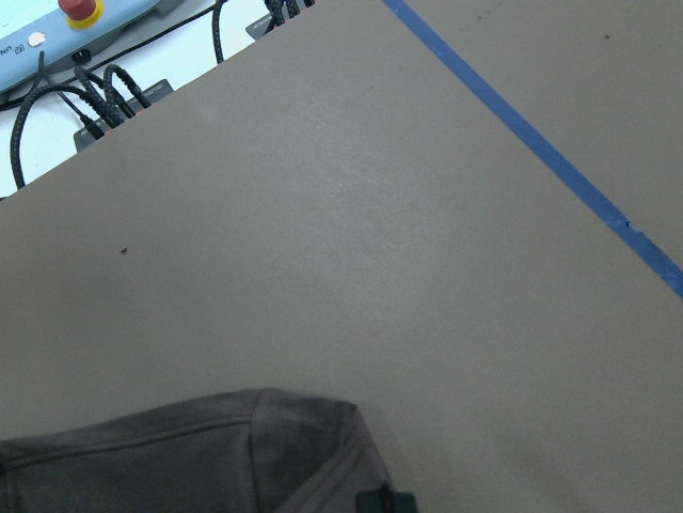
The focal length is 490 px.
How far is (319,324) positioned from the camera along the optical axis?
0.245m

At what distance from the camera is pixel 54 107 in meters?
0.457

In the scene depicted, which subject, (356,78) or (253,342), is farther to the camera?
(356,78)

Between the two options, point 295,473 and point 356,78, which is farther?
point 356,78

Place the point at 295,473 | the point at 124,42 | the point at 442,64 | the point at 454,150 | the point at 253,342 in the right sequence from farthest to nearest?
the point at 124,42, the point at 442,64, the point at 454,150, the point at 253,342, the point at 295,473

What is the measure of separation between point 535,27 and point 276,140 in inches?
6.63

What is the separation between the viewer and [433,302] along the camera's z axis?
24.1cm

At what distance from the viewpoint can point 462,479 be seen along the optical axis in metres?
0.211

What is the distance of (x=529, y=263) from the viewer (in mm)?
242

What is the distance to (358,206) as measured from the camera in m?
0.267

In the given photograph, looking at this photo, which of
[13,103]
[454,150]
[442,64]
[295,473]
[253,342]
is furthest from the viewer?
[13,103]

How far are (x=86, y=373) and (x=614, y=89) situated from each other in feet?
1.049

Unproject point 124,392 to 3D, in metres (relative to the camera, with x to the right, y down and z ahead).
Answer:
(-0.109, 0.069, 0.246)

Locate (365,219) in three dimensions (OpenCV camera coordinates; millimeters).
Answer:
(12, -19, 263)

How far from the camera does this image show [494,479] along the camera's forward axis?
209 mm

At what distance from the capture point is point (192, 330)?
25.3cm

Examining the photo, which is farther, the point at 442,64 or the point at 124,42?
the point at 124,42

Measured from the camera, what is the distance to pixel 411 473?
21.4cm

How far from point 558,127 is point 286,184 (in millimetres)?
152

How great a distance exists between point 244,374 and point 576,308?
0.528 ft

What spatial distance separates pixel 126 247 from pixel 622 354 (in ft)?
0.844

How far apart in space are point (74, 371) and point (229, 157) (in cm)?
14.2

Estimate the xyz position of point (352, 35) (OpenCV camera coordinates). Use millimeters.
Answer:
(6, -138, 312)
